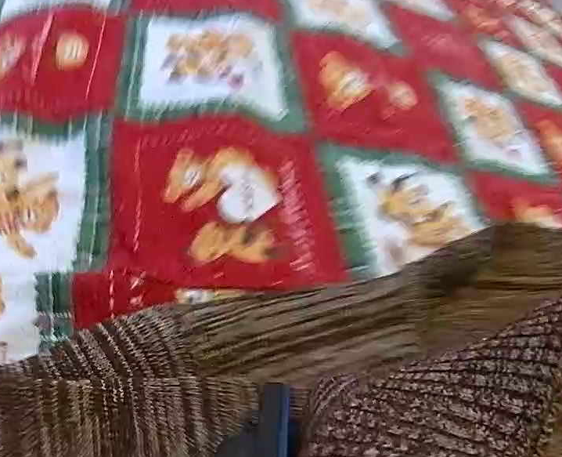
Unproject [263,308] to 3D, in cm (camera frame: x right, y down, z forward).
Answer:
(-0.5, 2.4, 14.7)

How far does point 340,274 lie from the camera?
0.172 m

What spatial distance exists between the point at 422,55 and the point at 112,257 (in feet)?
0.825

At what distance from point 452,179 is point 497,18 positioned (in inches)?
12.22

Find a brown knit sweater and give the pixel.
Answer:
(416, 455)

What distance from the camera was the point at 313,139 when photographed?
21.5cm

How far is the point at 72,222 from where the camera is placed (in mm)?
157

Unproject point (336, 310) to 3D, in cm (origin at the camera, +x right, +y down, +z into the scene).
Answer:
(1.8, 2.6, 15.5)

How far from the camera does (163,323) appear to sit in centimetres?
12.9

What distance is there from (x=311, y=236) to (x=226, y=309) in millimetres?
52

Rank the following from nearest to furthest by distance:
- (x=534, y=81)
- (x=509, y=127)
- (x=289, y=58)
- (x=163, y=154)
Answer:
(x=163, y=154) → (x=289, y=58) → (x=509, y=127) → (x=534, y=81)

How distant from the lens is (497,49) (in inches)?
14.60

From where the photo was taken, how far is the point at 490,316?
17.4 centimetres

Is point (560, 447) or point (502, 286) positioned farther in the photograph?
point (502, 286)

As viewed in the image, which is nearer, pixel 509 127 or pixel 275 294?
pixel 275 294

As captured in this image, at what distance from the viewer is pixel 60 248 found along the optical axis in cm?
15.0

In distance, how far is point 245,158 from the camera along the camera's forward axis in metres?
0.194

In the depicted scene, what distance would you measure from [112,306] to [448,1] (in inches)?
16.39
